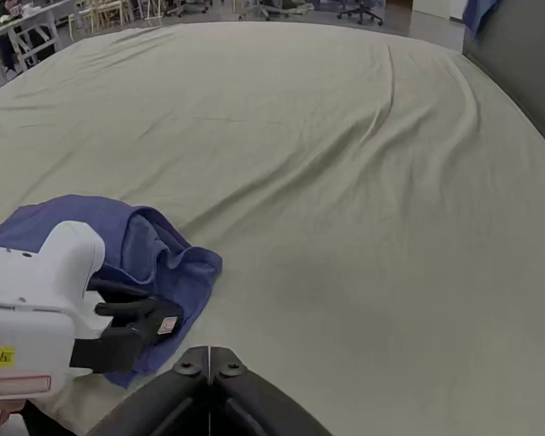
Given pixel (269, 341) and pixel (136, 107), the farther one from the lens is pixel (136, 107).
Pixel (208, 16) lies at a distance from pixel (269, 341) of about 482.0 centimetres.
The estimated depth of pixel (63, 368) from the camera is 12.9 centimetres.
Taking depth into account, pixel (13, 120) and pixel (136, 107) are 42.7 centimetres apart.
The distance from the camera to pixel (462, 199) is 39.6 centimetres.
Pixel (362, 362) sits 25.0 centimetres from the camera.
